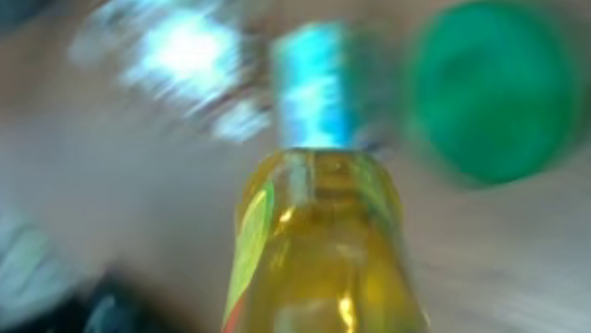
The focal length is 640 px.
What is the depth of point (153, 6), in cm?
40.6
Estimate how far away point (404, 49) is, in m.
0.339
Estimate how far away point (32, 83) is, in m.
0.677
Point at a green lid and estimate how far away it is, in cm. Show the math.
Pixel: (500, 79)
Edge pixels: (484, 1), (514, 179)
Span in pixels = √((514 − 484)² + (179 − 1)²) = 181 px
Real span ≈ 6.0 cm
Depth = focal length × real span / span in pixels = 640 × 6.0 / 181 = 21.2 cm
